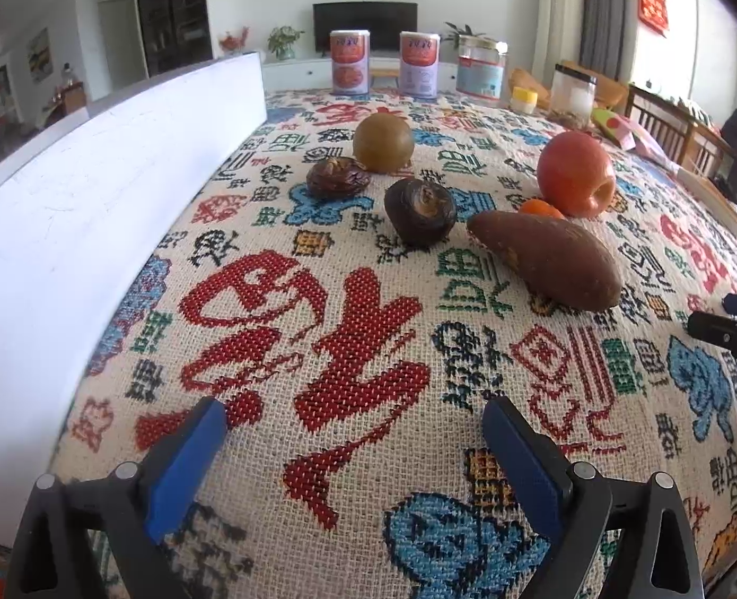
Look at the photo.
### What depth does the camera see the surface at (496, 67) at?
414 millimetres

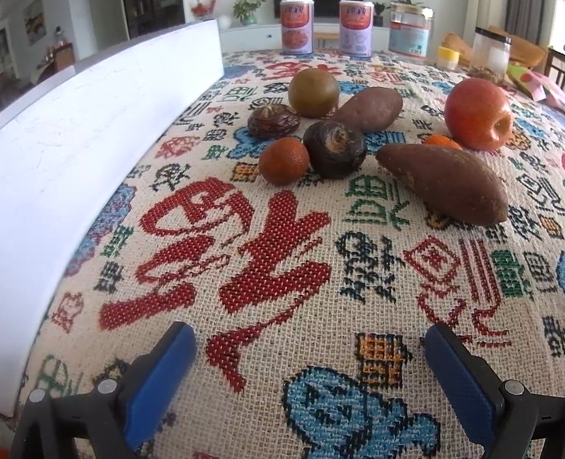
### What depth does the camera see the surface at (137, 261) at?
148 millimetres

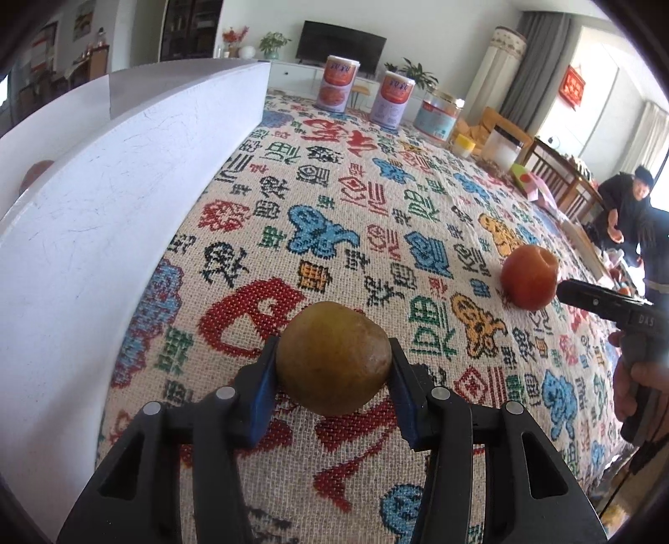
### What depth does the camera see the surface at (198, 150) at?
163 millimetres

